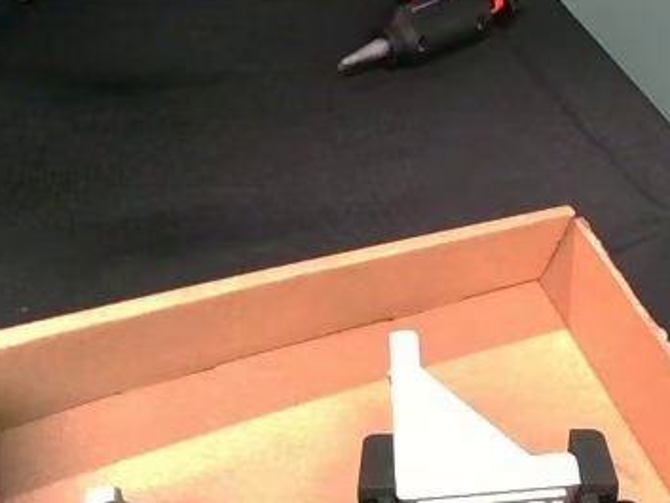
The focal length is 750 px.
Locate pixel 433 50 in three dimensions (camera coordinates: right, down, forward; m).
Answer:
(0.050, -0.101, 0.368)

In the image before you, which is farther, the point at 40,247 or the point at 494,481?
the point at 40,247

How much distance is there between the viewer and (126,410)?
24.1 cm

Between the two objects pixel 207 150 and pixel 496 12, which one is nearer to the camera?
pixel 207 150

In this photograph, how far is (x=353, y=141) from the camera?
330 mm

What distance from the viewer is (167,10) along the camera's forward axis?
1.195 ft

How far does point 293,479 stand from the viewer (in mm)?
236

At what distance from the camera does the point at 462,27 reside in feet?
1.218

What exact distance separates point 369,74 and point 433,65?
0.119 ft

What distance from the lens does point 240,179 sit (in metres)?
0.307

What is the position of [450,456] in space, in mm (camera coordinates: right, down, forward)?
(23, 40, 149)

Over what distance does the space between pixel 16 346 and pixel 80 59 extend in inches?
6.66

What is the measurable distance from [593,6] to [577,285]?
0.606 meters

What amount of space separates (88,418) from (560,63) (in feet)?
0.953

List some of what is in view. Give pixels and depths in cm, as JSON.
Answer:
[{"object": "angle iron", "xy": [464, 462], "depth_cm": 14.8}]

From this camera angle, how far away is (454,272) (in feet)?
0.878

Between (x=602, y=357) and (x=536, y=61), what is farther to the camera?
(x=536, y=61)

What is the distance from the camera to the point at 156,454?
9.23 inches
